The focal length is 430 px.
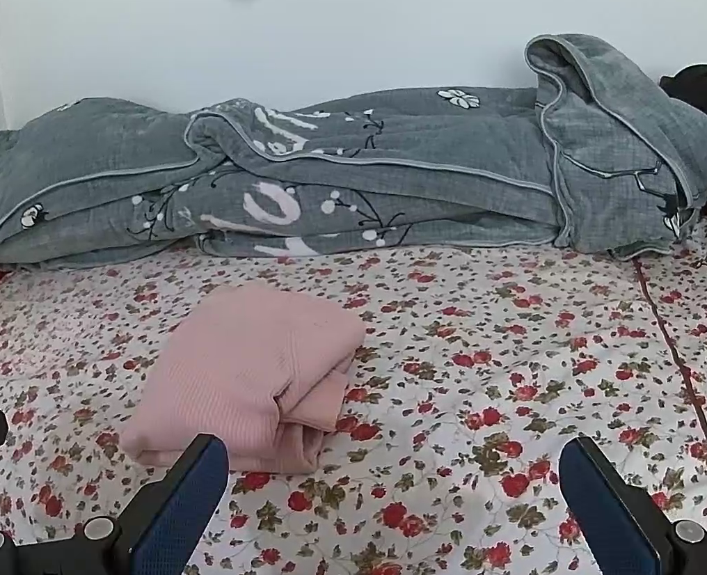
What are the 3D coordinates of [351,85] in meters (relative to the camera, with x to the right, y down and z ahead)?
(-0.012, -0.449, 0.880)

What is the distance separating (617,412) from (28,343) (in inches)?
31.89

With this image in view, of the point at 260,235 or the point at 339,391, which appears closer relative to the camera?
the point at 339,391

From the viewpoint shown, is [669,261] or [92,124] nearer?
[669,261]

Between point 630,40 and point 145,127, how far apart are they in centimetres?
107.8

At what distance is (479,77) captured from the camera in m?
0.843

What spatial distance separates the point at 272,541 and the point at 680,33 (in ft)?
4.115

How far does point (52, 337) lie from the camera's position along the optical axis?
1.822 feet

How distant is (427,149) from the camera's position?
2.102 feet

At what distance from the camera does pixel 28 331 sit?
58.2 centimetres

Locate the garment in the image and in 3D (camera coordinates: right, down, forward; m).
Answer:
(248, 376), at (-0.089, 0.073, 0.348)

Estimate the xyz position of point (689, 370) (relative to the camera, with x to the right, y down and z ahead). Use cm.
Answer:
(36.1, 8.4, 35.3)

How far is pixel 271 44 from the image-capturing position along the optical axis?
83.8 centimetres

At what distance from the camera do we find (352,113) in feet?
2.687

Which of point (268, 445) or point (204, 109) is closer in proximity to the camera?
point (268, 445)

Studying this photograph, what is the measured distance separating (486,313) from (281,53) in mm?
732

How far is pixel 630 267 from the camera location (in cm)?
57.6

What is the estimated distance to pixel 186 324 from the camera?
440 millimetres
